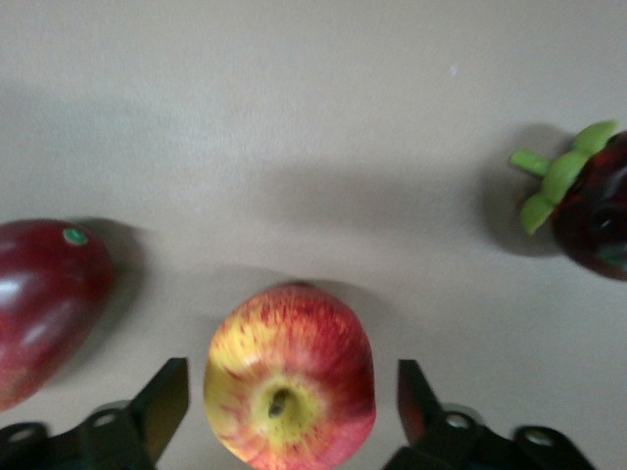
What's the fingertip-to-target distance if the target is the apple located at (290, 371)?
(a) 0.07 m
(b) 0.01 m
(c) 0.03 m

c

